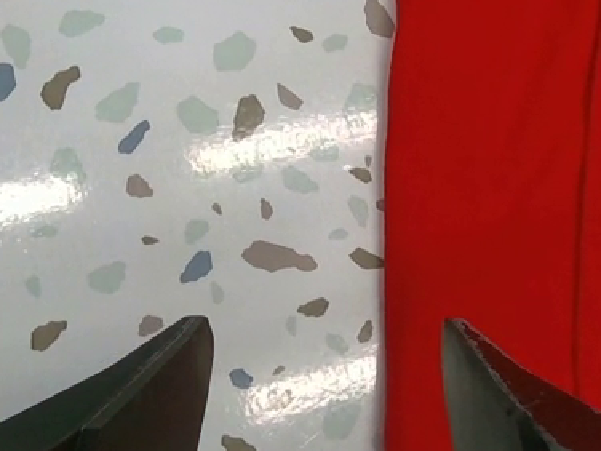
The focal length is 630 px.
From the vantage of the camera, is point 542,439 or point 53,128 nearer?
point 542,439

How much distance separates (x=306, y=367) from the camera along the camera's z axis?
0.26 meters

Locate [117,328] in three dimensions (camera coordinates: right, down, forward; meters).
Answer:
(-0.072, 0.041, 0.253)

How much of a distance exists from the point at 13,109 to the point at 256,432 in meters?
0.16

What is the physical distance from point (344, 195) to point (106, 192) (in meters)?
0.10

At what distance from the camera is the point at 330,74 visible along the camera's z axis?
27.0cm

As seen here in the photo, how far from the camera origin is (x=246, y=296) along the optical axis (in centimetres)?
26.1

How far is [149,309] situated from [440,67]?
161 mm

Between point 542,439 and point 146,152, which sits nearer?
point 542,439

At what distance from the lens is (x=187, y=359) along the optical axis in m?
0.13

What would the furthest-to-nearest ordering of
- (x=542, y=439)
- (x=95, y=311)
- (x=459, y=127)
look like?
(x=459, y=127) > (x=95, y=311) > (x=542, y=439)

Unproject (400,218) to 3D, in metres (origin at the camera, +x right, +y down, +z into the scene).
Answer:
(0.044, -0.003, 0.269)

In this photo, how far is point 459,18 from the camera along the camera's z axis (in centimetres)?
27.3

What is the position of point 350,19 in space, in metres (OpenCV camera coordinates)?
(0.022, -0.090, 0.272)

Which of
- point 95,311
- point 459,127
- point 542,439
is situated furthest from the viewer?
point 459,127

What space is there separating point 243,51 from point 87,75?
0.206 ft

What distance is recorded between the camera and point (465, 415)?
4.52 inches

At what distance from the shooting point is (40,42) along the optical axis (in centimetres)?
25.2

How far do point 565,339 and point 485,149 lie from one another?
9.6 cm

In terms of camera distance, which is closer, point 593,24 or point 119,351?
point 119,351

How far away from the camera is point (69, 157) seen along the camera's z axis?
0.829 feet

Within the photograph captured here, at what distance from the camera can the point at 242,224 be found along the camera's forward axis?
262 mm

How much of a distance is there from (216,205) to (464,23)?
13.6 cm
